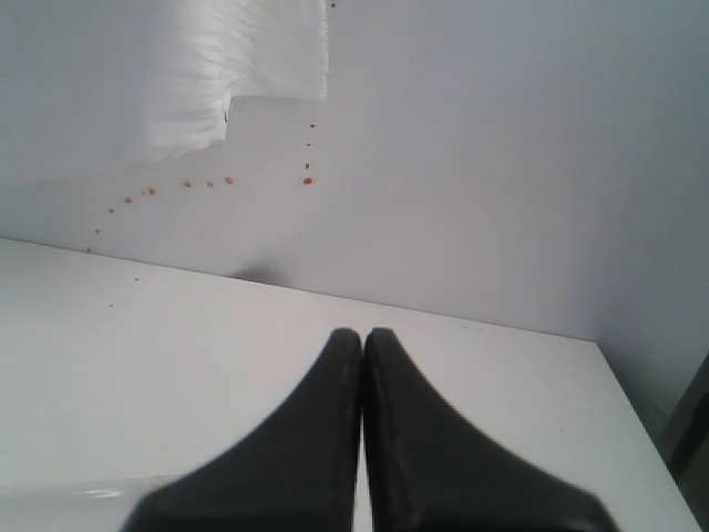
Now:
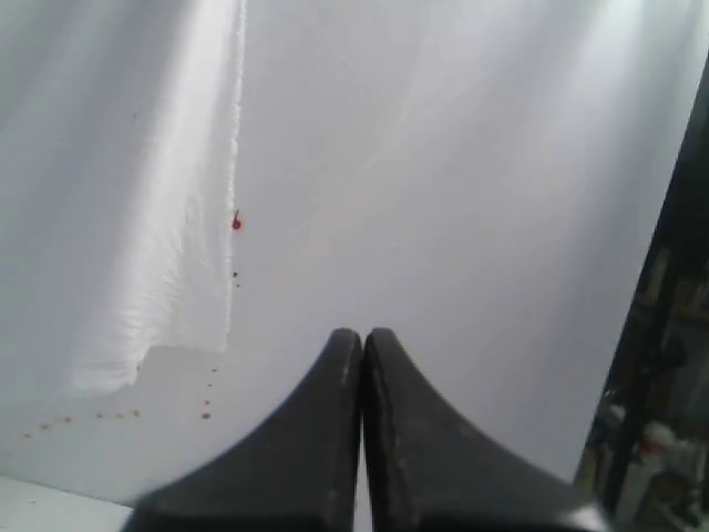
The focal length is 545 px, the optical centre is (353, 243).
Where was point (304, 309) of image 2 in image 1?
[425, 32]
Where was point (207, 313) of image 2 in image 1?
[299, 46]
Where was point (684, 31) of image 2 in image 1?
out of view
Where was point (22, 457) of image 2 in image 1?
[113, 234]
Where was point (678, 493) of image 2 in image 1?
out of view
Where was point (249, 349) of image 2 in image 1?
[355, 95]
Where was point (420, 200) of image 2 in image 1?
out of view
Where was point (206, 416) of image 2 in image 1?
[309, 181]
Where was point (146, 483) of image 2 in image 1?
[252, 255]
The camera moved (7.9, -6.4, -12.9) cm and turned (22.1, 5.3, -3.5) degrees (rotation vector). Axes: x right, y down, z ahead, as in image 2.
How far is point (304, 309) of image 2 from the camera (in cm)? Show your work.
In image 1: (425, 32)
Lens distortion: small
Corrected for the turn = (425, 32) rotated by (-22.1, -5.3, 3.5) degrees = (376, 256)
Disparity in x = 376 - 304 = 72 px
Pixels from centre = 376 - 353 = 23 px
Depth = (focal length * move right - pixels from centre * move ahead) / disparity = (545 * 7.9 - 23 * (-12.9)) / 72 = (4305.5 - (-296.7)) / 72 = 4602.2 / 72 = 63.9 cm
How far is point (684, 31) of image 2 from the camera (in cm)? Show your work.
In image 1: out of view, so can't triangulate
Depth by eye: about 56.8 cm
